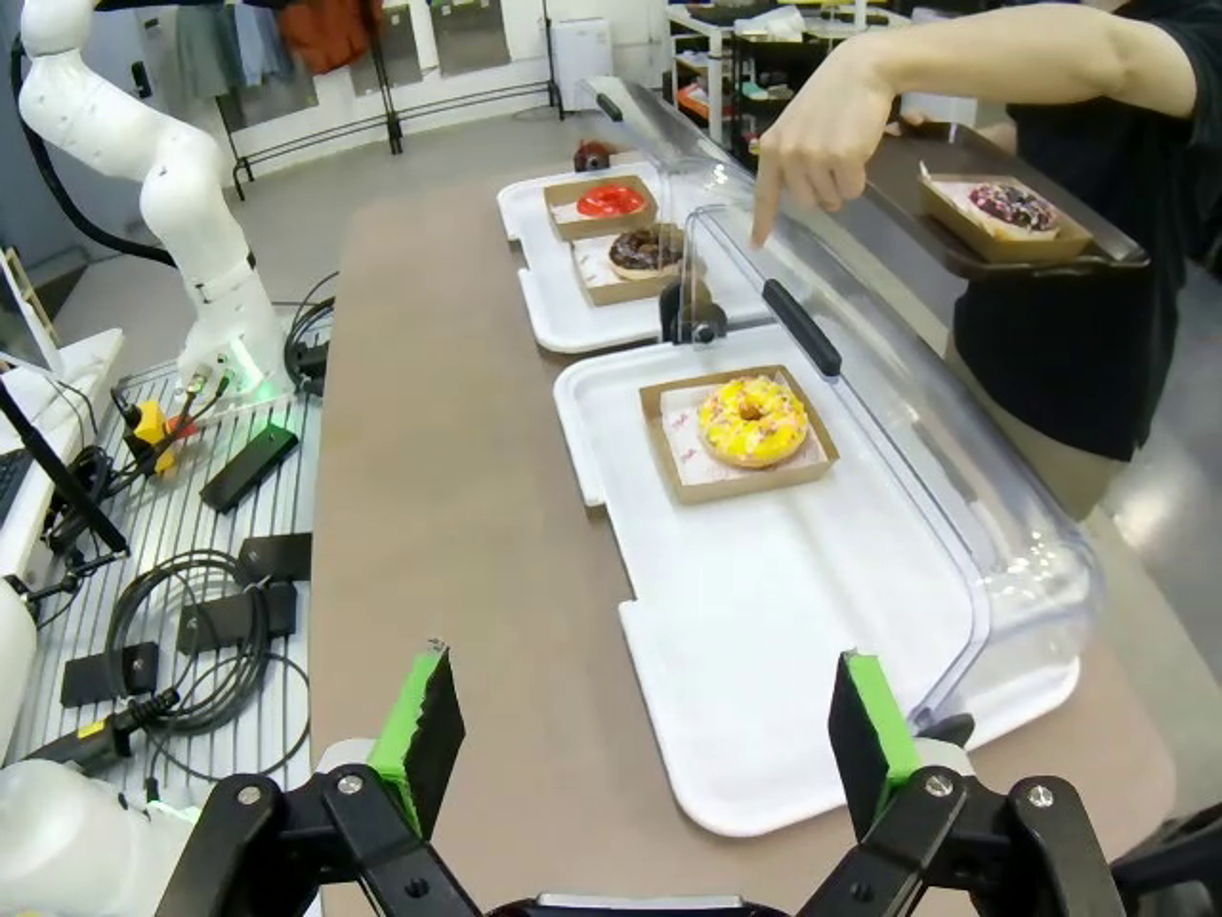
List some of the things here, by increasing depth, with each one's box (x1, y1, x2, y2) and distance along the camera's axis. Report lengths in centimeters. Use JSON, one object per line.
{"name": "clear plastic cover", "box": [590, 78, 1104, 728], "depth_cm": 28.8}
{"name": "white plastic tray", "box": [556, 327, 1077, 837], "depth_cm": 48.3}
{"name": "brown cardboard box", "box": [640, 365, 840, 504], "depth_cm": 55.8}
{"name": "yellow frosted donut", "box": [699, 376, 808, 468], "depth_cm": 57.7}
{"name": "white plastic tray", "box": [496, 162, 768, 353], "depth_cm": 75.1}
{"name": "brown cardboard box", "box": [571, 224, 685, 306], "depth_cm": 75.6}
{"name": "chocolate frosted donut", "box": [609, 224, 684, 279], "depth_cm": 80.3}
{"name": "red frosted donut", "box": [577, 183, 645, 218], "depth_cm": 89.6}
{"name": "brown cardboard box", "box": [542, 176, 657, 241], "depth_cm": 96.2}
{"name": "white cabinet", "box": [552, 19, 613, 111], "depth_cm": 349.6}

